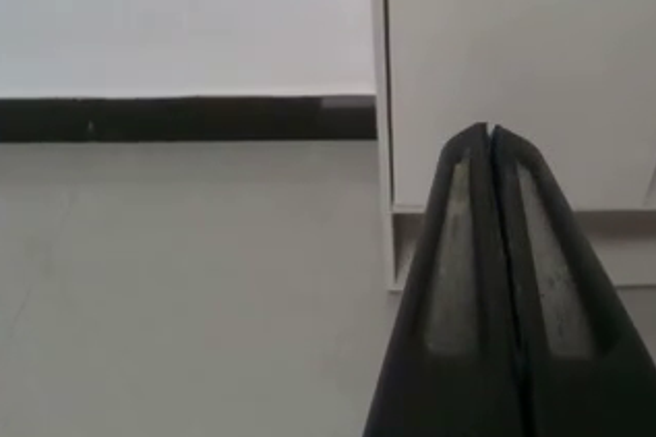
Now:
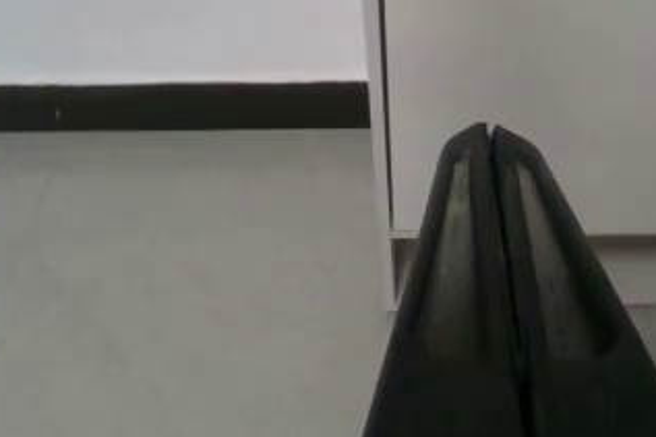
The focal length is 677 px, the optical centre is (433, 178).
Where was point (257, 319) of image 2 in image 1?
[271, 299]
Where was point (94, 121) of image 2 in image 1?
[124, 130]
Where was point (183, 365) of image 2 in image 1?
[203, 338]
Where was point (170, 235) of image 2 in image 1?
[192, 228]
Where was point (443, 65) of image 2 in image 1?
[437, 46]
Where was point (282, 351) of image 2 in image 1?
[293, 325]
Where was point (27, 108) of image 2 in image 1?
[65, 118]
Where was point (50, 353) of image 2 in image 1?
[83, 328]
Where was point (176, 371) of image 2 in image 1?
[198, 343]
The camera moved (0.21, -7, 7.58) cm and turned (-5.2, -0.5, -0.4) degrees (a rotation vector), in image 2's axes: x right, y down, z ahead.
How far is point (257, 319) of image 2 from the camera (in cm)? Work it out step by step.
Match in image 1: (271, 299)
Lens distortion: small
Without the rotation = (271, 299) rotated by (5.2, 0.5, 0.4) degrees = (279, 235)
Shift in y = 235 - 319 = -84 px
Pixels from centre = 235 - 178 = 57 px
Depth = (focal length * move down - pixels from centre * move ahead) / shift = (677 * (-7) - 57 * 7.58) / (-84) = (-4739 - 432.06) / (-84) = -5171.06 / (-84) = 61.6 cm
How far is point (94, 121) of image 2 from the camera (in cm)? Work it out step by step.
Match in image 1: (124, 130)
Lens distortion: small
Without the rotation = (124, 130) rotated by (5.2, 0.5, 0.4) degrees = (128, 66)
Shift in y = 66 - 121 = -55 px
Pixels from centre = 66 - 178 = -112 px
Depth = (focal length * move down - pixels from centre * move ahead) / shift = (677 * (-7) - (-112) * 7.58) / (-55) = (-4739 - (-848.96)) / (-55) = -3890.04 / (-55) = 70.7 cm
